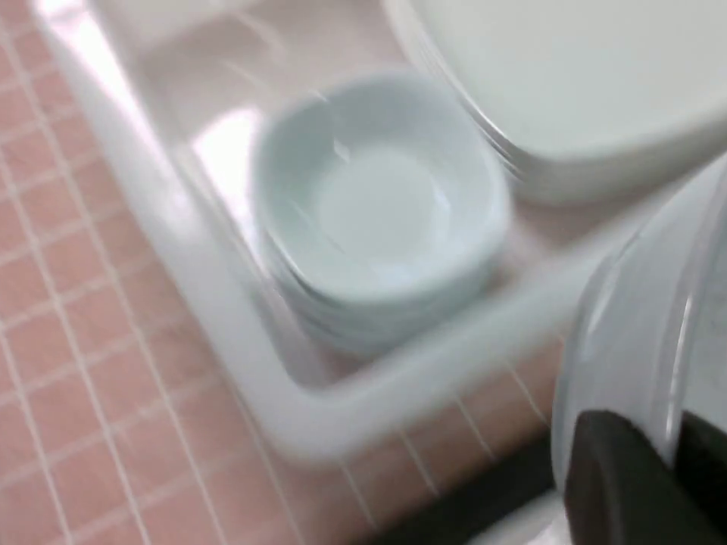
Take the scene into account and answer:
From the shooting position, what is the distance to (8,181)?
51.0cm

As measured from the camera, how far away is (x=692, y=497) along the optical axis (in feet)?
0.289

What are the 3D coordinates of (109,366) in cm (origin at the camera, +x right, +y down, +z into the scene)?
(-16.0, 6.0, 44.0)

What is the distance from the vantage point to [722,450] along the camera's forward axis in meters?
0.092

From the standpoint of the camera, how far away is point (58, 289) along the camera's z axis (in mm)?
467

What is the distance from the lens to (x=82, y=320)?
456 millimetres

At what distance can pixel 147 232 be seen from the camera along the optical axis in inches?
12.57

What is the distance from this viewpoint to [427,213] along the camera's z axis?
367mm

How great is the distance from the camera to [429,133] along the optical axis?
37.9 cm

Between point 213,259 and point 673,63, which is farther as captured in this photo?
point 673,63

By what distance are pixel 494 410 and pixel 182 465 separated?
18.7cm

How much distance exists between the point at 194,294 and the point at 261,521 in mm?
158

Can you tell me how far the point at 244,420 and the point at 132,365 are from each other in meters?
0.083

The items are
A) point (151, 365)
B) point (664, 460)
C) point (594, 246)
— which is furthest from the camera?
point (151, 365)

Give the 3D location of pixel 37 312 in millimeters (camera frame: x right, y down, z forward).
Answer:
(-214, 27, 461)

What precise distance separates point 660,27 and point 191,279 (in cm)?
34.5

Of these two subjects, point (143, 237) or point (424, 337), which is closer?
point (424, 337)
